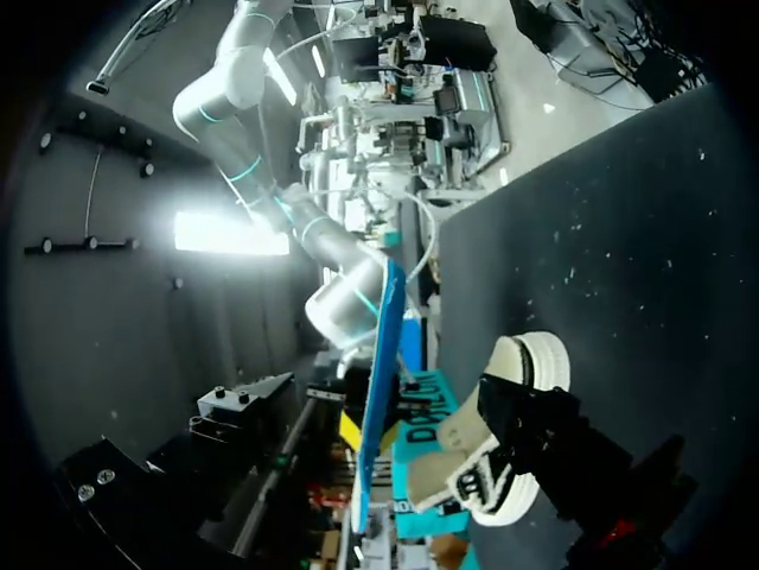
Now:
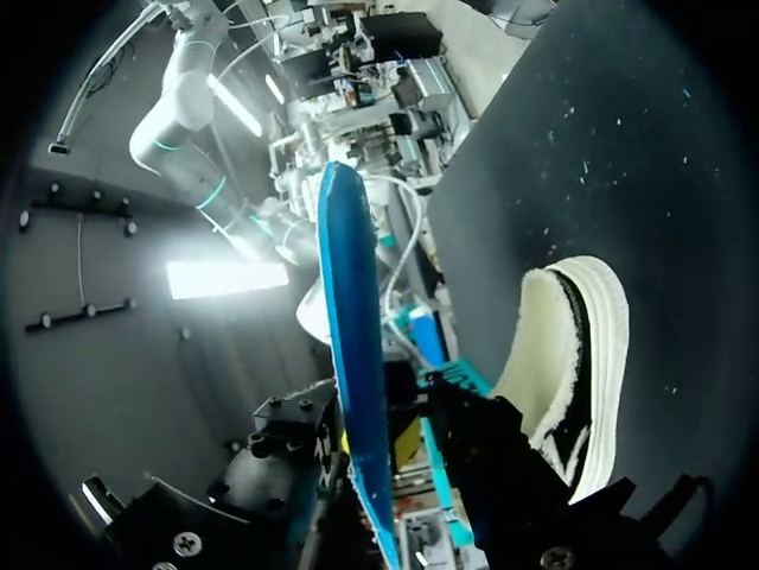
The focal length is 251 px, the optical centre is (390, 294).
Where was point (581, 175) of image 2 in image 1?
[567, 276]
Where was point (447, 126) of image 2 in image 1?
[478, 142]
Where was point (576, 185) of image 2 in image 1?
[561, 282]
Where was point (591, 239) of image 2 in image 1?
[559, 323]
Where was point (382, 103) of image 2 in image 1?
[420, 104]
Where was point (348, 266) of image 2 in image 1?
[390, 346]
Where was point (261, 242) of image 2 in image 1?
[279, 223]
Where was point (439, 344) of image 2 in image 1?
[420, 350]
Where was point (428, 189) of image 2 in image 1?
[444, 201]
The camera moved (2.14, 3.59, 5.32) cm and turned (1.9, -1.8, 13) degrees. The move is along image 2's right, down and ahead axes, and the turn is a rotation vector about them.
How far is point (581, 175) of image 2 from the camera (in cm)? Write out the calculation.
In image 1: (567, 276)
Lens distortion: too large to triangulate
Estimated depth ≈ 11.3 cm
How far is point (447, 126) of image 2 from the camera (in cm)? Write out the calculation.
In image 1: (478, 142)
Lens distortion: too large to triangulate
Estimated depth ≈ 165.9 cm
